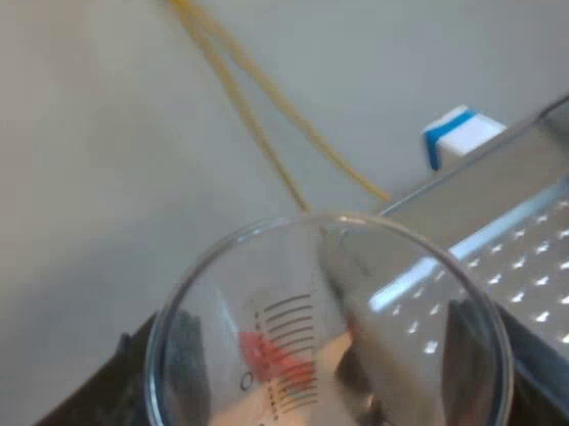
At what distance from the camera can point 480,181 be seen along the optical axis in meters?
0.412

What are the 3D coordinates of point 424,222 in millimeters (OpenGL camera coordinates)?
(91, -6, -402)

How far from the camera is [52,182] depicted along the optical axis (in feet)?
3.344

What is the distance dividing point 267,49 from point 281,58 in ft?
0.105

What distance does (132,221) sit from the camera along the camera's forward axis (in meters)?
1.120

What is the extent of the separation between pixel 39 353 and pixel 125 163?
0.406 m

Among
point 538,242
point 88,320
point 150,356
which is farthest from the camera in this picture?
point 88,320

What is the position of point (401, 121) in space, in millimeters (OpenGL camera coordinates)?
(229, 180, -1207)

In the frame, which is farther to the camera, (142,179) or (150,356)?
(142,179)

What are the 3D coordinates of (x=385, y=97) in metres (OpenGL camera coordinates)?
(0.191, 0.220, -1.174)

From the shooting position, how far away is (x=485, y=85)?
1228mm

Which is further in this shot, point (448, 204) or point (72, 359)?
point (72, 359)

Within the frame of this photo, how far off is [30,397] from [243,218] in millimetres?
530

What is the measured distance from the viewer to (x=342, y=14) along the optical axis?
42.38 inches

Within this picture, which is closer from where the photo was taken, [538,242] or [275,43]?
[538,242]

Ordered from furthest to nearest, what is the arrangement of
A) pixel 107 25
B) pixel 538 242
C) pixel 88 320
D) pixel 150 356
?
pixel 88 320, pixel 107 25, pixel 538 242, pixel 150 356

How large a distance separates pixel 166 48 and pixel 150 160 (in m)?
0.196

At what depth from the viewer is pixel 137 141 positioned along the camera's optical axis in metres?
1.049

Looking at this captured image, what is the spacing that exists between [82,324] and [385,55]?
75.2cm

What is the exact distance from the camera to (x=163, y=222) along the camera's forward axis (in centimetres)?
114.9

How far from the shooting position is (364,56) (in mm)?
1124

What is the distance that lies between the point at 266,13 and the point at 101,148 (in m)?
0.349

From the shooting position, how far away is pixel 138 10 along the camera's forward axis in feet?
3.095
